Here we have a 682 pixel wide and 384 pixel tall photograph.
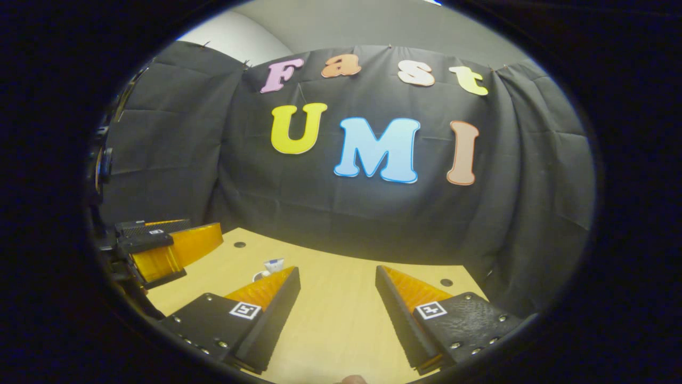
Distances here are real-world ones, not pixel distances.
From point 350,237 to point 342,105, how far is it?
0.705 m

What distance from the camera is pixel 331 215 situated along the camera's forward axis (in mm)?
757

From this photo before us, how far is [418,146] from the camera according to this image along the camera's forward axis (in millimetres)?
637

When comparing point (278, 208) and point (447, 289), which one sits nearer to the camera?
point (447, 289)

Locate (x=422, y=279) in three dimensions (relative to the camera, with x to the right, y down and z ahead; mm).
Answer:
(284, 333, 494)

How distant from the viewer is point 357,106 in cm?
70.8

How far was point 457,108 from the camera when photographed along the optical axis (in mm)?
562

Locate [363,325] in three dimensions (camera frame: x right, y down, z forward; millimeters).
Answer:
(52, 352, 300)

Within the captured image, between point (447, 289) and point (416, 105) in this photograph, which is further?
point (416, 105)

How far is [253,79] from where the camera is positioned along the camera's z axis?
81.0cm

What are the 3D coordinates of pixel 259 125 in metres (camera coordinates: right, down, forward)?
(-0.491, -0.479, 0.848)

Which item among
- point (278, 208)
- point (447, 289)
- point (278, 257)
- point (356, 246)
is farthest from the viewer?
point (278, 208)

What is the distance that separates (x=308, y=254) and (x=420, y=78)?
3.558 ft

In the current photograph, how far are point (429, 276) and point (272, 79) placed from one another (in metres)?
1.508

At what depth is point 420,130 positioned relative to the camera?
2.064 ft

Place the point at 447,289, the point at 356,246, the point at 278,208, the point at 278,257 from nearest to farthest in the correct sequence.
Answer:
the point at 447,289 → the point at 278,257 → the point at 356,246 → the point at 278,208

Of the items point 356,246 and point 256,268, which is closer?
point 256,268

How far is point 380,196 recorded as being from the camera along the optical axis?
69.4 centimetres

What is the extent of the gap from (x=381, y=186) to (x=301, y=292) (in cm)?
53.2

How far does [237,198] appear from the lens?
89.1 cm

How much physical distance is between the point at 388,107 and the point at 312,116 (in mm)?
378

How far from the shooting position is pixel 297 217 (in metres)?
0.804

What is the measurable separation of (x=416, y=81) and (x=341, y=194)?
2.475ft
